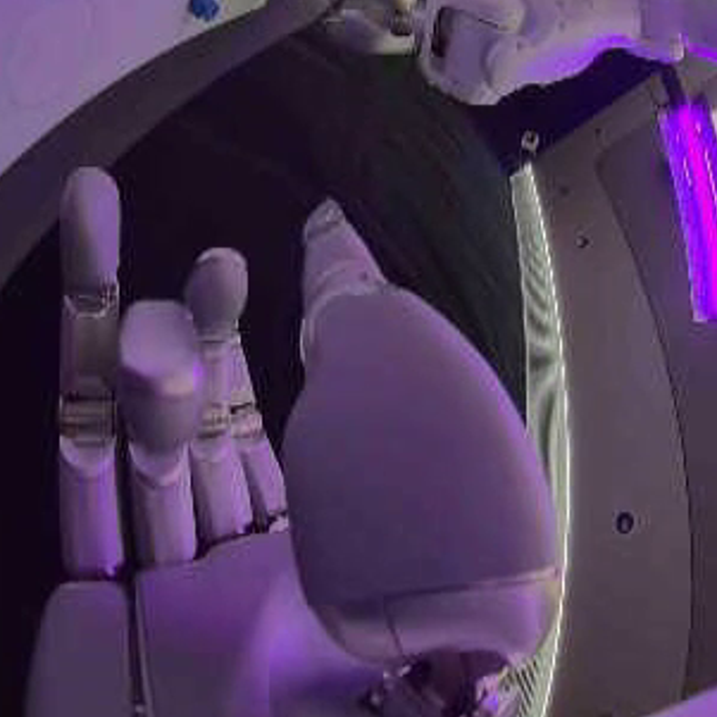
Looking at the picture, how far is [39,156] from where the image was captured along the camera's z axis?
0.13 meters

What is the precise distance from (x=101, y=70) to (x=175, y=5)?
0.07 m

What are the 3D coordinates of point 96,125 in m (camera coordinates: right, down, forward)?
(-0.210, -0.156, 0.176)

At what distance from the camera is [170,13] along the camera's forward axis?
0.522 ft

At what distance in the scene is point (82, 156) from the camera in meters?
0.18

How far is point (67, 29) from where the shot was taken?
8.6cm

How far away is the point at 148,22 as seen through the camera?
146 millimetres

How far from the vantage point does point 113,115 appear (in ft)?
0.63

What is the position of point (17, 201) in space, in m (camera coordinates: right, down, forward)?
(-0.234, -0.089, 0.129)

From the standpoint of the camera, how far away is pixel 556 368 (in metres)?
1.55

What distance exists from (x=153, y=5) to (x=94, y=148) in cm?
11.9

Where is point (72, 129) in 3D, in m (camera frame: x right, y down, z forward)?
(-0.207, -0.139, 0.150)

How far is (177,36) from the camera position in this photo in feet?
0.62

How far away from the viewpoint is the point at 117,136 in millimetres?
221
